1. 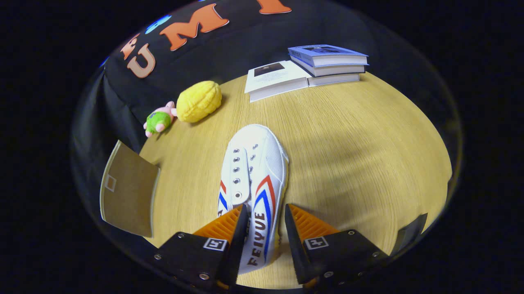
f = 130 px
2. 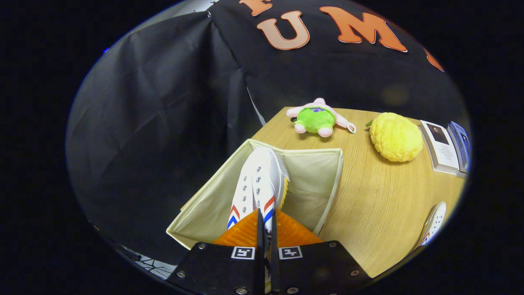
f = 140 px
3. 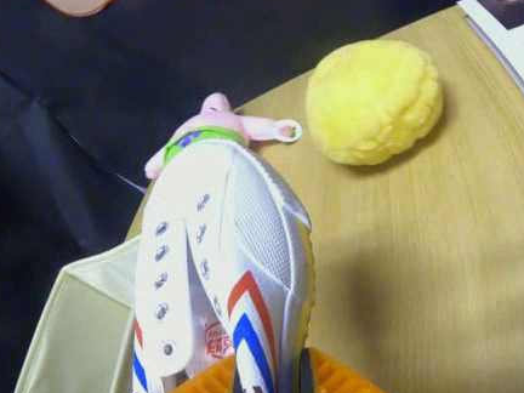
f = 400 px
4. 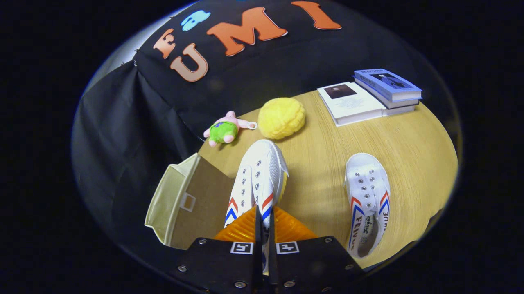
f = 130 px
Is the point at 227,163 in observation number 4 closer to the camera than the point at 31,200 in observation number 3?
yes

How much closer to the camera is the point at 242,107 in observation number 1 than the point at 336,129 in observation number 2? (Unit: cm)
13.2 centimeters

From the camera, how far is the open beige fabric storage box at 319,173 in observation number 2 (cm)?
22.1 centimeters

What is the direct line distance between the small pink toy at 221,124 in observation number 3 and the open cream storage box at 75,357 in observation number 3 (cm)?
42.1 centimeters

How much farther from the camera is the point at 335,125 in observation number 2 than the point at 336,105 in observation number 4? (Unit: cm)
11.1 centimeters

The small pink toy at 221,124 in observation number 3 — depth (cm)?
59.3 centimeters

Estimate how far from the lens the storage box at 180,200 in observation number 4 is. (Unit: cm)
19.4 centimeters

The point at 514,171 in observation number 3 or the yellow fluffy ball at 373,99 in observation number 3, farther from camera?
the yellow fluffy ball at 373,99 in observation number 3

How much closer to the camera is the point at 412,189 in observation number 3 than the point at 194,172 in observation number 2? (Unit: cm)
43.0 centimeters

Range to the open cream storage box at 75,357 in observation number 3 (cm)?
36.4 centimeters

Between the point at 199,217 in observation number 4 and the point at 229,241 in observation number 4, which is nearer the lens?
the point at 229,241 in observation number 4

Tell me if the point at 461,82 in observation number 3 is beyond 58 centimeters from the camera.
no

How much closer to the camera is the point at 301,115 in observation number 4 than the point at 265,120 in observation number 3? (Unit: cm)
24.3 centimeters

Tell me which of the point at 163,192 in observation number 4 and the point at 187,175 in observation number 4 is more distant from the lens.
the point at 163,192 in observation number 4

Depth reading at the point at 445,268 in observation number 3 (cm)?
30.9 centimeters

